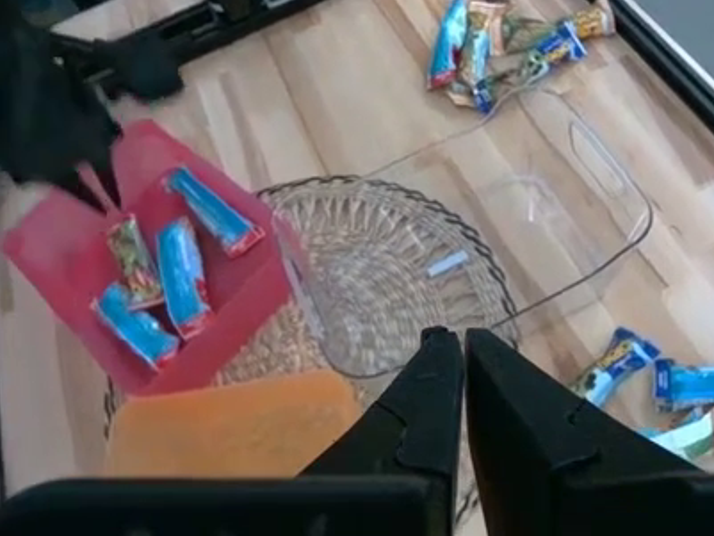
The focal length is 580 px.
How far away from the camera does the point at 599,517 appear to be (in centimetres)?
5.0

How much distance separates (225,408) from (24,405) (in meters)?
0.249

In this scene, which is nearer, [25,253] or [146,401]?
[146,401]

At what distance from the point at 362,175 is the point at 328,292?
133 mm

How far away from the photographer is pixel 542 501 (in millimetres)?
63

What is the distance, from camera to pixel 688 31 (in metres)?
1.599

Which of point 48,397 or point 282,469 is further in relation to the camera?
point 48,397

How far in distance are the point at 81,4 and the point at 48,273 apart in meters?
1.373

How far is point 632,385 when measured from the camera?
0.438 meters

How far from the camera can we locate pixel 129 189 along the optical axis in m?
0.636

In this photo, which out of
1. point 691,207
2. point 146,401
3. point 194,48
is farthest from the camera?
point 194,48

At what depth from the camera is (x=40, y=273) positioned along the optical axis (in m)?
0.584

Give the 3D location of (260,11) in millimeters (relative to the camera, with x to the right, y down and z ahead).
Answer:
(-116, -317, 725)

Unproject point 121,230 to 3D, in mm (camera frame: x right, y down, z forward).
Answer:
(-233, -38, 607)

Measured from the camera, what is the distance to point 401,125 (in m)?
0.611

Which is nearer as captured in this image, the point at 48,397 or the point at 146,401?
the point at 146,401

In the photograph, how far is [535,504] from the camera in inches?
2.61

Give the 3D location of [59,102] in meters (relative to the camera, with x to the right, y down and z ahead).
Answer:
(-0.185, -0.104, 0.381)

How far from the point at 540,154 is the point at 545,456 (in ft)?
1.752

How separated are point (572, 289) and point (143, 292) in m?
0.386

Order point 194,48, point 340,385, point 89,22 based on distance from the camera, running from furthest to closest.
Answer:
point 89,22, point 194,48, point 340,385

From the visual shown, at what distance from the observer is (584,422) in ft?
0.221

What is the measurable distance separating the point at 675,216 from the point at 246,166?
0.432 m
